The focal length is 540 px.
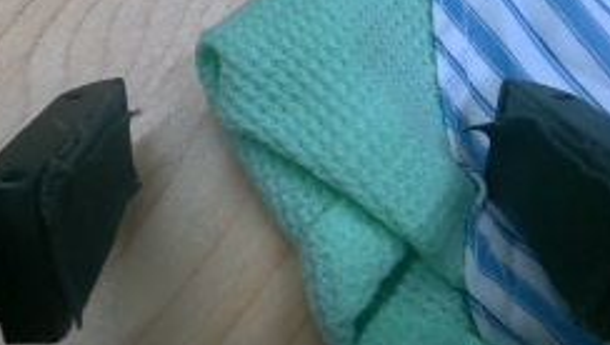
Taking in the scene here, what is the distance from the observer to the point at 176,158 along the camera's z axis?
10.5cm

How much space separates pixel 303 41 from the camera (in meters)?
0.08

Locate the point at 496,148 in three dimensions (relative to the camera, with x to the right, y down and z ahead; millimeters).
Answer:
(31, -4, 89)

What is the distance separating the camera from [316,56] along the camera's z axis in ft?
0.27

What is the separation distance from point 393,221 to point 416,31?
33mm

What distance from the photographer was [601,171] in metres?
0.07

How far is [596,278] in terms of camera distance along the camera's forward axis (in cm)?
7.1

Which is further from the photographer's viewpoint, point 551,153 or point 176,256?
point 176,256

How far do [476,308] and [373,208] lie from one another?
0.074ft

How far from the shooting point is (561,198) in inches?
3.00

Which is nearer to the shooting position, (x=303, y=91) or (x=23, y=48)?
(x=303, y=91)

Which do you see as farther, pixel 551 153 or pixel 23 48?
pixel 23 48

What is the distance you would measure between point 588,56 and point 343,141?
1.90 inches

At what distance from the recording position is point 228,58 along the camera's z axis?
8.3 centimetres

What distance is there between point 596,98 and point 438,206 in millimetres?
36

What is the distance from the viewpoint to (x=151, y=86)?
0.11m

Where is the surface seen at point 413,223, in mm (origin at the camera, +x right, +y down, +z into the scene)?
(16, 7, 83)

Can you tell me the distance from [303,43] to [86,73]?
1.99 inches

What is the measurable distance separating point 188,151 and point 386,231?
0.141 feet

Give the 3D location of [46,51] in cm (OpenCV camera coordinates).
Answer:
(-5.4, -2.5, 10.7)

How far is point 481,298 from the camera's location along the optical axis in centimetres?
8.6
